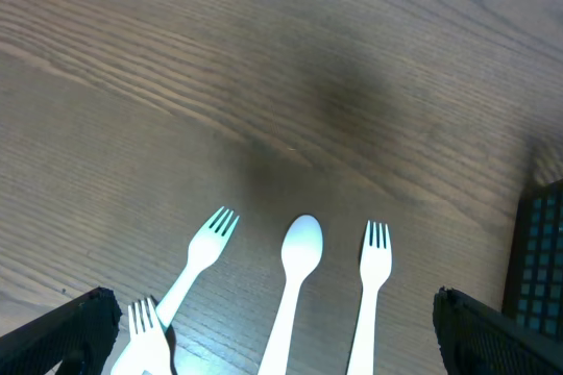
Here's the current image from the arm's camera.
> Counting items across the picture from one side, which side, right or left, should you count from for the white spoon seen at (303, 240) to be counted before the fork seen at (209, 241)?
right
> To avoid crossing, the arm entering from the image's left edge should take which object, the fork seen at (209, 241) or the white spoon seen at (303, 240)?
the fork
